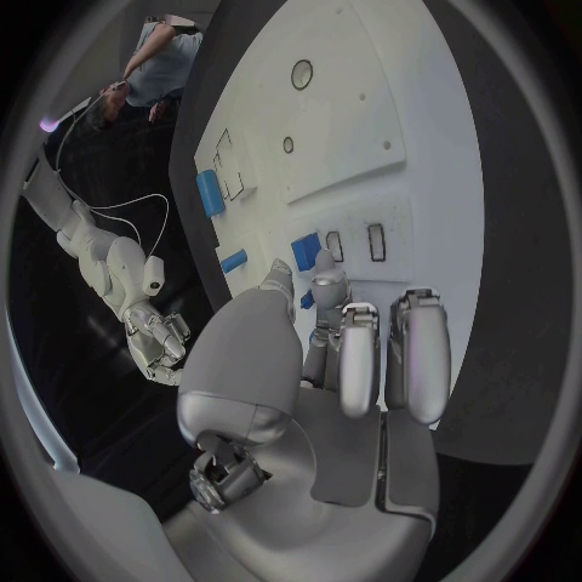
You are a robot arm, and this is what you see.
Input: What distance is there between point column 423, row 183 and the small blue block located at column 304, row 251?
Output: approximately 0.099 m
Input: Please estimate how far point column 311, row 108 lies from point column 296, row 166.
Output: approximately 0.043 m
Input: Distance of point column 349, row 182 relative to point column 311, row 131?
Output: approximately 0.046 m
Input: Find the distance between the small blue block located at column 304, row 251 and the camera.
Output: approximately 0.137 m
